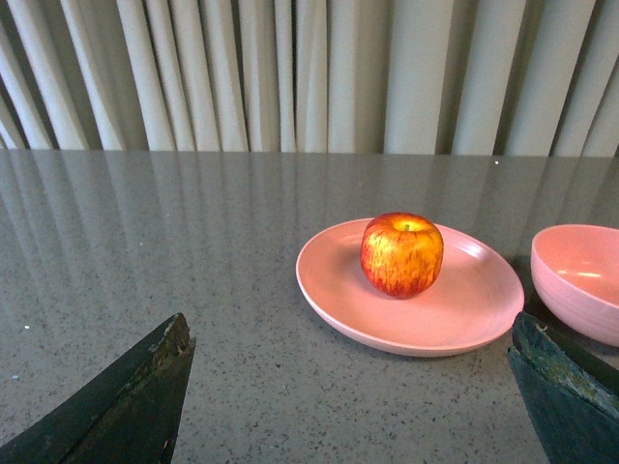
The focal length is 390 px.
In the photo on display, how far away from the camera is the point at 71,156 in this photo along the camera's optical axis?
2.255ft

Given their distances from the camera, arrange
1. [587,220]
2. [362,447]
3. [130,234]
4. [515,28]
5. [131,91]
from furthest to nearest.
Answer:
1. [131,91]
2. [515,28]
3. [587,220]
4. [130,234]
5. [362,447]

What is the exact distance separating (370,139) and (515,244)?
1.198 ft

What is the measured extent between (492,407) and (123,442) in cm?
24.8

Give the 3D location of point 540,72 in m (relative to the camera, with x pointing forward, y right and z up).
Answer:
(0.634, 0.383, 0.275)

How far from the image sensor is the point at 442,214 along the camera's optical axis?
1.655ft

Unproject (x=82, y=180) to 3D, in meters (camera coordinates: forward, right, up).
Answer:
(0.590, -0.349, 0.088)

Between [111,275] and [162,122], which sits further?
[162,122]

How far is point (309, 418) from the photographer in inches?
9.52

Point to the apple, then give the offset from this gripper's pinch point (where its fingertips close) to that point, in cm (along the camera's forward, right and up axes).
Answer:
(403,253), offset (20.8, 6.7, 0.8)

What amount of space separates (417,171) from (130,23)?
0.522 m

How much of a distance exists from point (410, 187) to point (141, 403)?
1.813 ft

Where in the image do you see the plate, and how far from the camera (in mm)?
[455, 320], 317 mm

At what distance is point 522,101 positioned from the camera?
0.673 meters

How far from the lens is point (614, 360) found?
286 mm

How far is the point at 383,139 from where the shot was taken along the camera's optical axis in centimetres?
73.1

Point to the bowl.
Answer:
(579, 280)

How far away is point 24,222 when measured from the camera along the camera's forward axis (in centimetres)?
46.9

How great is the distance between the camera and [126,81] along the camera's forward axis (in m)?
0.679

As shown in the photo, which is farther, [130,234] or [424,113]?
[424,113]
